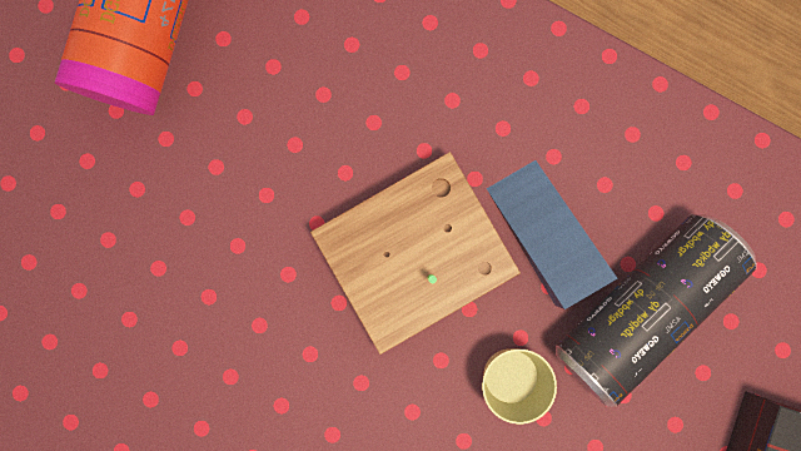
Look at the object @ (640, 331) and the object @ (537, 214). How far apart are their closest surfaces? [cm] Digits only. 0.5
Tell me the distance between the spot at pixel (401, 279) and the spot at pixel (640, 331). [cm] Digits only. 15.4
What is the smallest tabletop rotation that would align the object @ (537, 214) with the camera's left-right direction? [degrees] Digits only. 60
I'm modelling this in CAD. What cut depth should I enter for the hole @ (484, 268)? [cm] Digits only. 0.5
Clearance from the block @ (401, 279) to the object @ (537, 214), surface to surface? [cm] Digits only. 1.2
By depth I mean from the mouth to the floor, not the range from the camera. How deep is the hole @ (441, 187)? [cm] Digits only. 0.8
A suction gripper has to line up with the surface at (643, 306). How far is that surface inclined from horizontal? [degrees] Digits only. 29
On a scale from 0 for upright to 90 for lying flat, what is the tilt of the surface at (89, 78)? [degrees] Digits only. 87
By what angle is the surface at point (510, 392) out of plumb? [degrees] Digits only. 90
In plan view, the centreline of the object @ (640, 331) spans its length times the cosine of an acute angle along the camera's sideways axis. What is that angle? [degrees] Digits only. 44
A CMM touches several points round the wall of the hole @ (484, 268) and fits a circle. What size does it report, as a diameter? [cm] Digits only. 0.9
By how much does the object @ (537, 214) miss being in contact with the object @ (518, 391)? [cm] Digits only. 3.5
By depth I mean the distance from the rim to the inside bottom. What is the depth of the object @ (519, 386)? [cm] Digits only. 3.4
